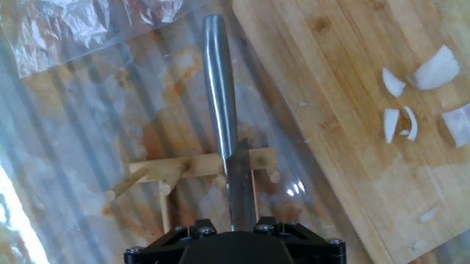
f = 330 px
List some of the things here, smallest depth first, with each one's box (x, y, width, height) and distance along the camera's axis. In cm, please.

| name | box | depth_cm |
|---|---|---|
| white onion piece | [407, 45, 53, 45] | 31.9 |
| white onion piece | [383, 68, 23, 30] | 34.1 |
| white onion piece | [405, 106, 13, 36] | 34.4 |
| white onion piece | [383, 109, 17, 35] | 34.5 |
| wooden rack | [106, 148, 175, 84] | 35.1 |
| clear plastic bag | [0, 0, 210, 78] | 35.6 |
| wooden cutting board | [234, 0, 236, 263] | 35.7 |
| white onion piece | [420, 206, 20, 17] | 35.9 |

